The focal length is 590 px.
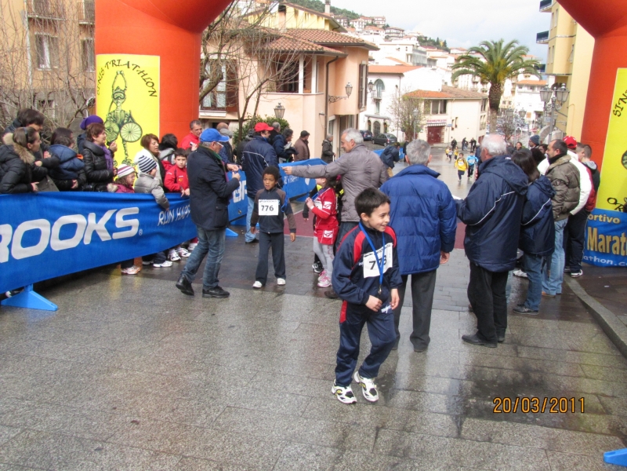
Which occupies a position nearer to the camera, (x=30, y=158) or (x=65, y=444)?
(x=65, y=444)

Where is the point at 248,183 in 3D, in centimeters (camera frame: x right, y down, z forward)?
(-104, -83, 935)

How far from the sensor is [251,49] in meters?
22.7

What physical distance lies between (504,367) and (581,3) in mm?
6017

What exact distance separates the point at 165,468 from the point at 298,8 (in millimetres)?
42209

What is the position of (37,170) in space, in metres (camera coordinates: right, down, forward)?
(-2.90, -0.68, 6.16)

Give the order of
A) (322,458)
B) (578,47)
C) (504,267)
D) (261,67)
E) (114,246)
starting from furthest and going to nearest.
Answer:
(578,47) → (261,67) → (114,246) → (504,267) → (322,458)

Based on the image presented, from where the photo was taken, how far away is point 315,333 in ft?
18.8

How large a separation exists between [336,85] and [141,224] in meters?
33.3

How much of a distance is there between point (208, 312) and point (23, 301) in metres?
1.91

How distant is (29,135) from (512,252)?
4833mm

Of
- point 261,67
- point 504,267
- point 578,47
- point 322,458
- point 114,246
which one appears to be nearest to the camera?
point 322,458

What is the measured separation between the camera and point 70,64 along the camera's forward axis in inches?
630

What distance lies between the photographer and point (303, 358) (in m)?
5.11

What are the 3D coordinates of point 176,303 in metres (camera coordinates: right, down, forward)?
(-1.51, 0.75, 6.47)

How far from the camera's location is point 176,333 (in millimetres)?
5586

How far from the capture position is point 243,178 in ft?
37.2

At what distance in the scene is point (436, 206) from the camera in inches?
200

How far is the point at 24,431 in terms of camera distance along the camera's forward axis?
12.4 ft

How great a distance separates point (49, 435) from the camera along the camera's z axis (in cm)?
375

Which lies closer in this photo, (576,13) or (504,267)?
(504,267)

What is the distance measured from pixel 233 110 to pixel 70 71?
1814 centimetres
